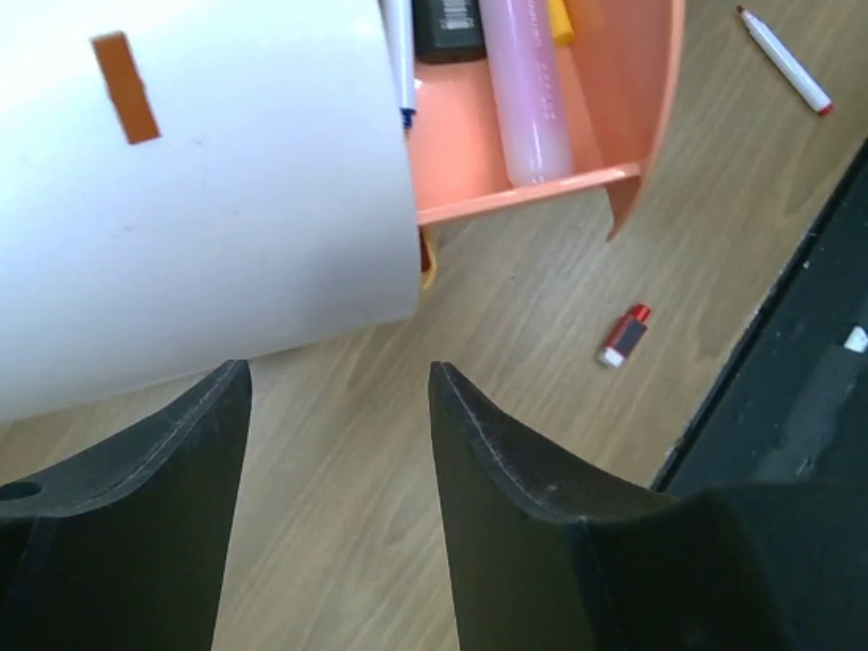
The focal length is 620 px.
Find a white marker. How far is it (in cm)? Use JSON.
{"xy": [778, 53], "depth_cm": 39.0}
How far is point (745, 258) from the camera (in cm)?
38.3
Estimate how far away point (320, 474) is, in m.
0.360
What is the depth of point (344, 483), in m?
0.360
